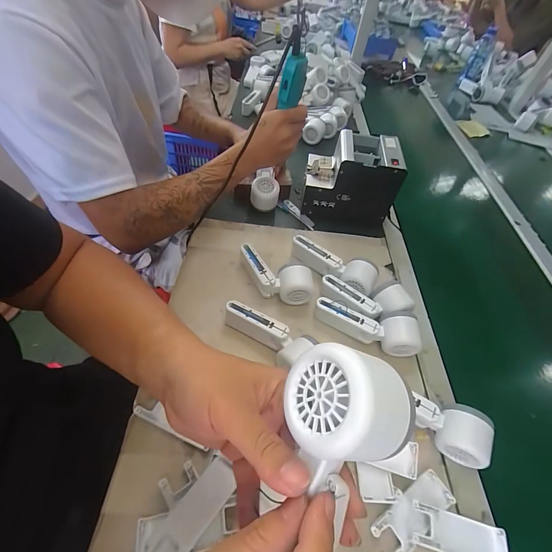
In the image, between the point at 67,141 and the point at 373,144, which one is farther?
the point at 373,144

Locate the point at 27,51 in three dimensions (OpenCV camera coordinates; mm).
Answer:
(-300, -271, 356)

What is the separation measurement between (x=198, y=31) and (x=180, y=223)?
111.0 centimetres

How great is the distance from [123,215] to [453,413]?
0.54 metres

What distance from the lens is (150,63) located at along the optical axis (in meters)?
0.65

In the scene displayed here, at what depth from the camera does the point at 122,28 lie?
0.50 meters

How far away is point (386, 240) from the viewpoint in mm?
638

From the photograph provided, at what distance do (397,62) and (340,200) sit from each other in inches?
46.37

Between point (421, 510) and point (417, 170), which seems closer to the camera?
point (421, 510)

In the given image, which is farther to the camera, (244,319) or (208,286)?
(208,286)

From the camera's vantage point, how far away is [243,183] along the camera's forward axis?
25.70 inches

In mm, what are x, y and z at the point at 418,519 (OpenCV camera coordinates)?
(162, 278, 336)

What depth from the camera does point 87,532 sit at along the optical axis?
321 millimetres

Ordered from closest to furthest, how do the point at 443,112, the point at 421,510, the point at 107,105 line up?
1. the point at 421,510
2. the point at 107,105
3. the point at 443,112

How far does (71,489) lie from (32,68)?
0.51 meters

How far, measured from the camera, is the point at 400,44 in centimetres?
141.2

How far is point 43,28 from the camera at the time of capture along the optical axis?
361 mm

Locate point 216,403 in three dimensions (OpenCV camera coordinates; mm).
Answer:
(-38, 81, 187)

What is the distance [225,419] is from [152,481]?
24.1 centimetres

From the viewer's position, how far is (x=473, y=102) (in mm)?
1243

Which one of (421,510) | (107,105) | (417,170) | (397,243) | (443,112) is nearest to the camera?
(421,510)

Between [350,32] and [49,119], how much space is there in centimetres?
152.9

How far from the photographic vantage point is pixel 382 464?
0.35 m
